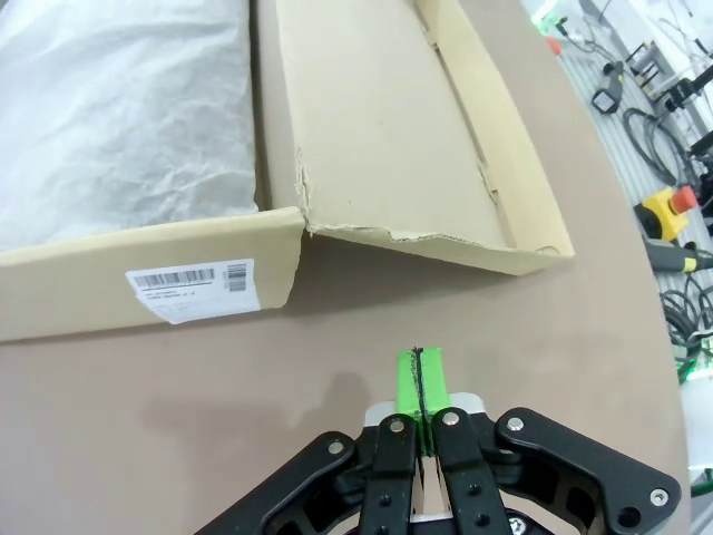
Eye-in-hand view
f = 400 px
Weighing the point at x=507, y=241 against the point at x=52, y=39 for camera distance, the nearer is the point at x=52, y=39.
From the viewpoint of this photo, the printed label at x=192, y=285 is 0.153 m away.
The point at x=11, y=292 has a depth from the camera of 0.120 m.
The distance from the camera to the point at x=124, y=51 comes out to 0.171 m.
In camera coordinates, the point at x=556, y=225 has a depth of 0.274 m.
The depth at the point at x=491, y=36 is 0.399 m.
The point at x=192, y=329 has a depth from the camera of 0.224 m.
